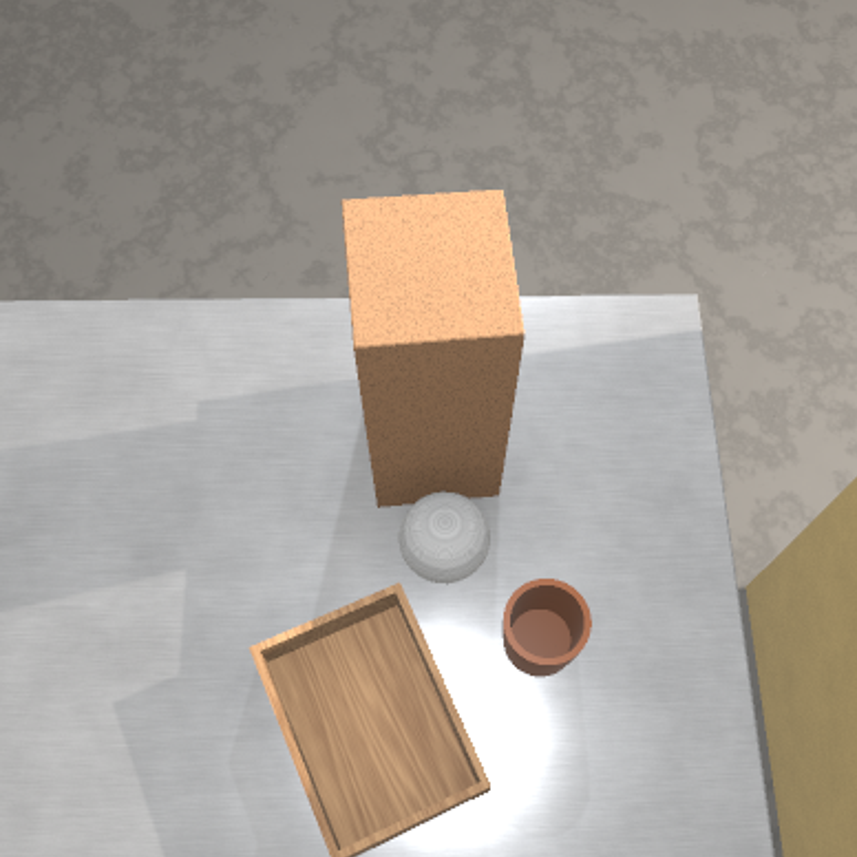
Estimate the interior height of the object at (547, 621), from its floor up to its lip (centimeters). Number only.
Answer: 5.0
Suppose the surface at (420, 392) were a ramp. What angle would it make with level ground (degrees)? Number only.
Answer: 90
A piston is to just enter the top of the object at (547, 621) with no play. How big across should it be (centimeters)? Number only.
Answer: 4.8
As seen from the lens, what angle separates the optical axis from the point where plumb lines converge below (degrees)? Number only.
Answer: 25
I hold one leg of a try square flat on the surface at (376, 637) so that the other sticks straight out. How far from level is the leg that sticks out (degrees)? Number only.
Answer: 90
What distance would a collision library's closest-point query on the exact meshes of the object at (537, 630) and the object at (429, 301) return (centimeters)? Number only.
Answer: 8.1
